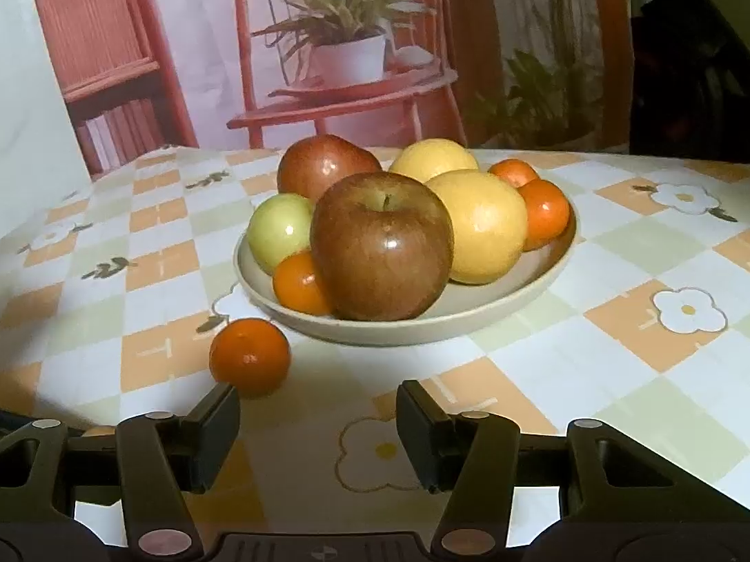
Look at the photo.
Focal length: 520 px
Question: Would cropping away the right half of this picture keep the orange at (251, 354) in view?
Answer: Yes.

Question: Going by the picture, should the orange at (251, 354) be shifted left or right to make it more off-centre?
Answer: Left.

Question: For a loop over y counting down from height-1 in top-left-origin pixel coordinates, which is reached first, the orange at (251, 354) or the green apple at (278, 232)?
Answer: The orange.

